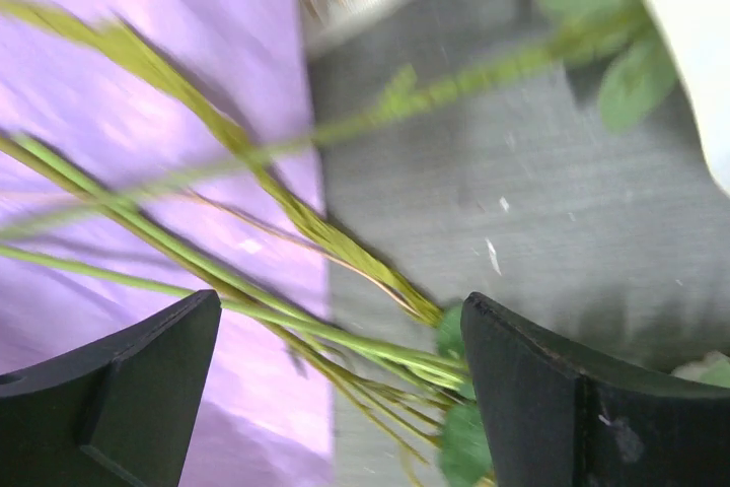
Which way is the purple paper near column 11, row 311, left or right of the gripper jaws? From what I can see, left.
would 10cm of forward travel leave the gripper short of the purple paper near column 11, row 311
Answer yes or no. no
